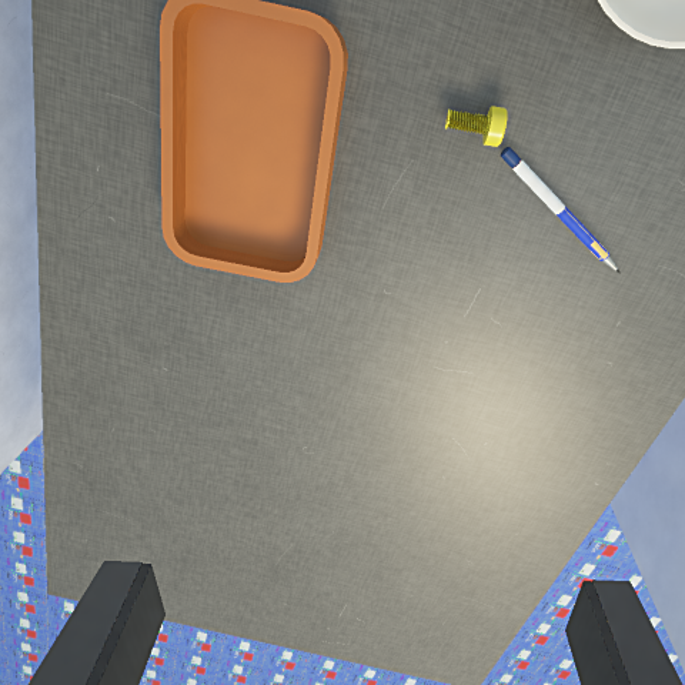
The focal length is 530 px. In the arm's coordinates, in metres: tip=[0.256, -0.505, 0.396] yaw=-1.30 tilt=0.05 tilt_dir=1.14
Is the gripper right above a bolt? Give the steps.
Bolt: pixel (480, 124)
Spot straight below the gripper: (396, 220)
Offset right in the image ≈ 0.049 m
Offset up in the image ≈ 0.067 m
Image right, in the arm's axes = (cos(yaw), sin(yaw)) = (cos(-1.30), sin(-1.30)) = (0.267, -0.964)
Image up, in the arm's axes = (-sin(yaw), cos(yaw)) = (0.964, 0.267)
Move = offset right × image right + offset up × image up = 0.049 × (0.267, -0.964) + 0.067 × (0.964, 0.267) = (0.078, -0.029) m
Goal = tip + move = (0.256, -0.505) + (0.078, -0.029) = (0.334, -0.534) m
Length of the move = √(0.078² + (-0.029)²) = 0.083 m
Lined up (within 0.02 m)? 0.083 ≥ 0.02, so no
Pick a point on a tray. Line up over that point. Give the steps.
Tray: pixel (249, 134)
Spot straight below the gripper: (396, 220)
Offset right in the image ≈ -0.101 m
Offset up in the image ≈ 0.053 m
Image right, in the arm's axes = (cos(yaw), sin(yaw)) = (cos(-1.30), sin(-1.30)) = (0.267, -0.964)
Image up, in the arm's axes = (-sin(yaw), cos(yaw)) = (0.964, 0.267)
Move = offset right × image right + offset up × image up = -0.101 × (0.267, -0.964) + 0.053 × (0.964, 0.267) = (0.024, 0.112) m
Goal = tip + move = (0.256, -0.505) + (0.024, 0.112) = (0.280, -0.393) m
Length of the move = √(0.024² + 0.112²) = 0.115 m
Lined up before the move (within 0.02 m)? 0.115 ≥ 0.02, so no
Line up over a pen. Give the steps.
Pen: pixel (557, 206)
Spot straight below the gripper: (396, 220)
Offset right in the image ≈ 0.108 m
Offset up in the image ≈ 0.018 m
Image right, in the arm's axes = (cos(yaw), sin(yaw)) = (cos(-1.30), sin(-1.30)) = (0.267, -0.964)
Image up, in the arm's axes = (-sin(yaw), cos(yaw)) = (0.964, 0.267)
Move = offset right × image right + offset up × image up = 0.108 × (0.267, -0.964) + 0.018 × (0.964, 0.267) = (0.046, -0.099) m
Goal = tip + move = (0.256, -0.505) + (0.046, -0.099) = (0.302, -0.604) m
Length of the move = √(0.046² + (-0.099)²) = 0.109 m
Lined up before the move (within 0.02 m)? 0.109 ≥ 0.02, so no
